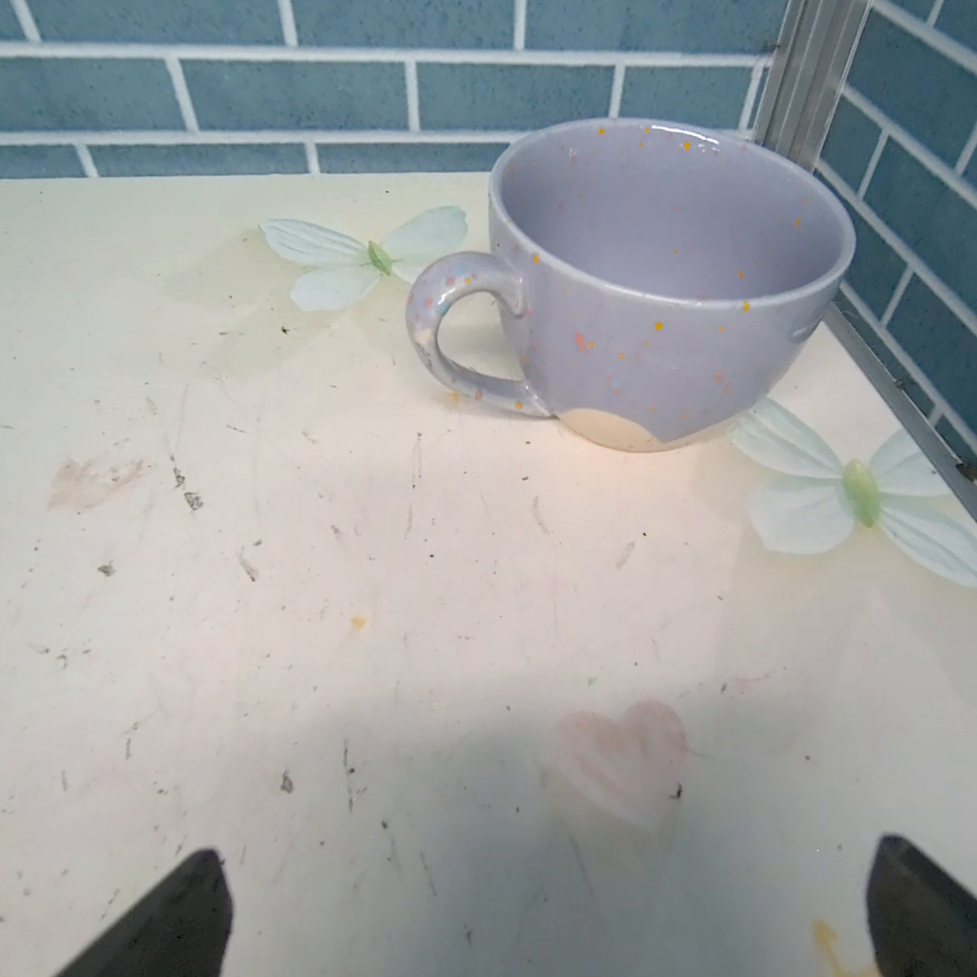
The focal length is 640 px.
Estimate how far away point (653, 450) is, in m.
0.244
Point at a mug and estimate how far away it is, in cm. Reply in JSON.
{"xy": [665, 261], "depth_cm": 27.2}
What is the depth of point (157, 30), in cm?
33.7
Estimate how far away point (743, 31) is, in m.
0.392
